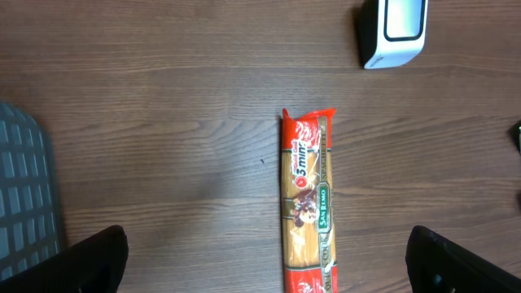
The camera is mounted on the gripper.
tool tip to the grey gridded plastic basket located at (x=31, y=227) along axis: 5.7 in
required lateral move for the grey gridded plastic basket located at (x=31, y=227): Left
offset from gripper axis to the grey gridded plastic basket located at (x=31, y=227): Left: 9.8 in, down: 5.1 in
